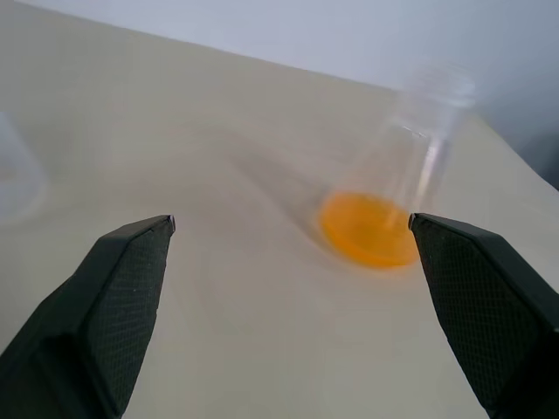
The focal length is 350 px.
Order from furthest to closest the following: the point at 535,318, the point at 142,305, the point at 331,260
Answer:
the point at 331,260 → the point at 142,305 → the point at 535,318

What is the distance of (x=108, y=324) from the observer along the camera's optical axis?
6.1 centimetres

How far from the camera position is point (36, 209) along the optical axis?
0.809 ft

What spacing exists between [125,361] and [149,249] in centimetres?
2.5

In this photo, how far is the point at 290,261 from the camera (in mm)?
273

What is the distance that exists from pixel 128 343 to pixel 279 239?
0.221m

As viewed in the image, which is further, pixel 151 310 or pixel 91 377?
pixel 151 310

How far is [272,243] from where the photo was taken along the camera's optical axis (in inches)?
11.17

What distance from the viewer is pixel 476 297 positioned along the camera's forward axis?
0.071 m

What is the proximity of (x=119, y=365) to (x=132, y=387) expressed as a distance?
1.0 centimetres

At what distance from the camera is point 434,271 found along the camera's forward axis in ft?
0.288

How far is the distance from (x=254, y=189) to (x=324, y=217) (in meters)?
0.072

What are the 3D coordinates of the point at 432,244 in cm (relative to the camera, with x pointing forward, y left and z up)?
(8.9, -4.1, -1.0)

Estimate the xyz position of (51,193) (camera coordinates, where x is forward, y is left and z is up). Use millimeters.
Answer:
(261, 171, 10)

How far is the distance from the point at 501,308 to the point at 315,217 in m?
0.252

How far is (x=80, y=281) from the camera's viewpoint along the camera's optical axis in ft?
0.201

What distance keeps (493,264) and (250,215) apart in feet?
0.813

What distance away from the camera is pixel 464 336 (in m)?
0.074

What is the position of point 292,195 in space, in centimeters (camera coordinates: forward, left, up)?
(33.5, -1.7, 1.1)

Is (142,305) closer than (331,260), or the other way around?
(142,305)

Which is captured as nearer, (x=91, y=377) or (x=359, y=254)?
(x=91, y=377)

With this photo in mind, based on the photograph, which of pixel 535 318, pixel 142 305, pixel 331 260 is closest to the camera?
pixel 535 318

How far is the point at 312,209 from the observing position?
32.3 cm
